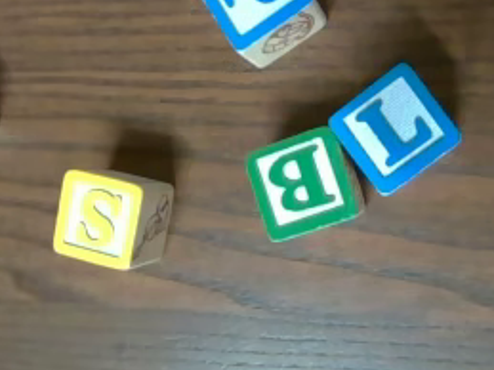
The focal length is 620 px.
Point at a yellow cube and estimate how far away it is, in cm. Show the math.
Position in the image: (115, 206)
Edges: (60, 209), (166, 230)
Size in pixels = √((166 - 60)² + (230 - 209)²) = 108 px
Real size ≈ 3.8 cm
Distance from the camera = focal length · real size / size in pixels = 620 · 3.8 / 108 = 21.8 cm
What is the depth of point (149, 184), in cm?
22.0
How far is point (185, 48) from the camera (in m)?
0.232
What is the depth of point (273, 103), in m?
0.227
